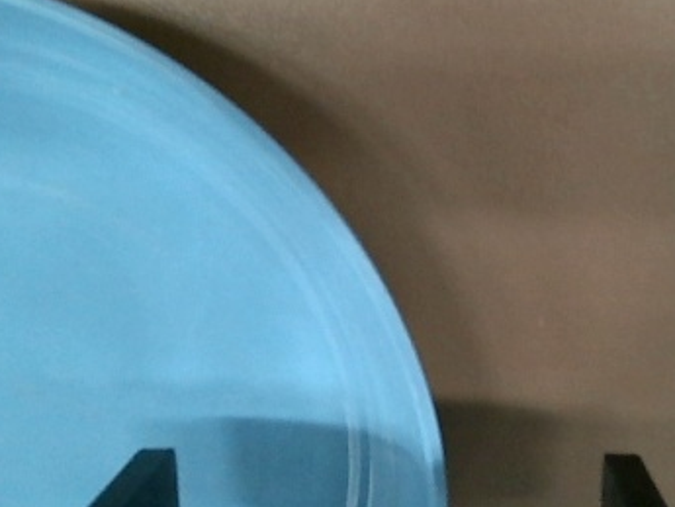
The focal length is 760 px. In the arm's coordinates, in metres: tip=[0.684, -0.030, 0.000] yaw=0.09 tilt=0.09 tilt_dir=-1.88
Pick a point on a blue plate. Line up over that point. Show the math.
Blue plate: at (79, 269)
Going straight down, the gripper lands at: (397, 474)
Error right in the image ≈ -0.062 m
Error up in the image ≈ 0.048 m
Image right, in the arm's axes = (cos(yaw), sin(yaw)) = (cos(0.09), sin(0.09)) = (0.996, 0.090)
Image up, in the arm's axes = (-sin(yaw), cos(yaw)) = (-0.090, 0.996)
Move = error right × image right + error up × image up = -0.062 × (0.996, 0.090) + 0.048 × (-0.090, 0.996) = (-0.066, 0.042) m
Goal = tip + move = (0.684, -0.030) + (-0.066, 0.042) = (0.618, 0.012) m
Length of the move = √((-0.066)² + 0.042²) = 0.078 m
Already lined up (within 0.02 m)? 0.078 ≥ 0.02, so no
